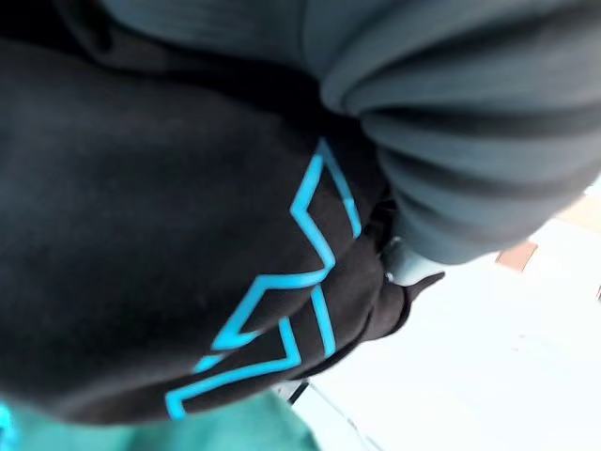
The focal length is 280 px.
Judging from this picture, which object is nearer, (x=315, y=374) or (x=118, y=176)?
(x=118, y=176)

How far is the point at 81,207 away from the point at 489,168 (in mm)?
89

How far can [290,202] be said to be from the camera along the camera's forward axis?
2.92 inches

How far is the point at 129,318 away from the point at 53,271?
19 mm

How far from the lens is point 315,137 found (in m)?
0.075

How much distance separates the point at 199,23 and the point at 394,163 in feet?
0.175

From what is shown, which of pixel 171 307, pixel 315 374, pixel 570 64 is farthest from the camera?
pixel 315 374

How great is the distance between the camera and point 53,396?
0.066 meters

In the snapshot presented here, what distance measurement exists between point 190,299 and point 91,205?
3.0 cm

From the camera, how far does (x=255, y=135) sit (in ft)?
0.231

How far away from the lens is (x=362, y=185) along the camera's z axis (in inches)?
3.19

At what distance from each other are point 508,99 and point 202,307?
0.079m

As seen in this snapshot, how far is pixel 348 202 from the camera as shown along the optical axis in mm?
80

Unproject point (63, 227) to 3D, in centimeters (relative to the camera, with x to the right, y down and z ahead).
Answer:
(-5.3, -0.1, 6.1)

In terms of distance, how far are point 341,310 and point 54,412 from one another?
80 mm

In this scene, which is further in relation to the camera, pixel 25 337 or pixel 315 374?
pixel 315 374

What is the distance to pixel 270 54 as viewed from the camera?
0.064 metres

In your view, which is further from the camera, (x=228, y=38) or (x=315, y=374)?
(x=315, y=374)

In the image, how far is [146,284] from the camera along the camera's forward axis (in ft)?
0.224

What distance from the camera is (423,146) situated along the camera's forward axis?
0.064 m

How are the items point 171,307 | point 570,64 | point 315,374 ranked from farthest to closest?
point 315,374
point 171,307
point 570,64

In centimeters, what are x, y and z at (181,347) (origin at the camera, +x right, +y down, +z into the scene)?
(-3.2, 2.8, 7.1)

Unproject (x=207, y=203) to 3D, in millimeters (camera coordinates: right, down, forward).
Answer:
(-25, -8, 70)
